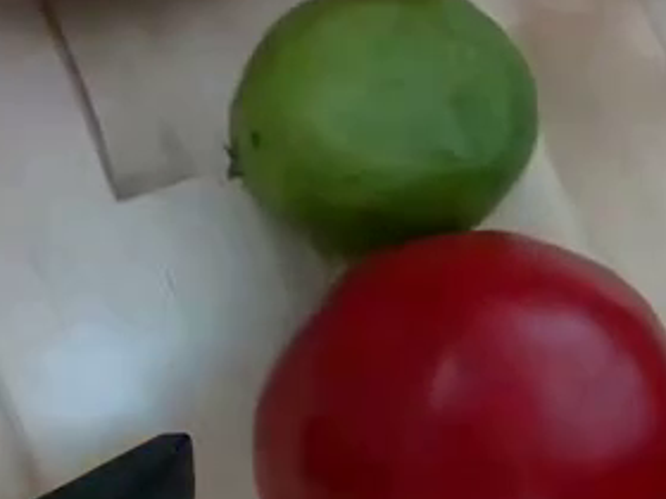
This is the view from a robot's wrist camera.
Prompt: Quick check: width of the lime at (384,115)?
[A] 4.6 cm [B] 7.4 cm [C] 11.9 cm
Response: A

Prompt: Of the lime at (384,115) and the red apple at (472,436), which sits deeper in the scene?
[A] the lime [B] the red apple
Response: A

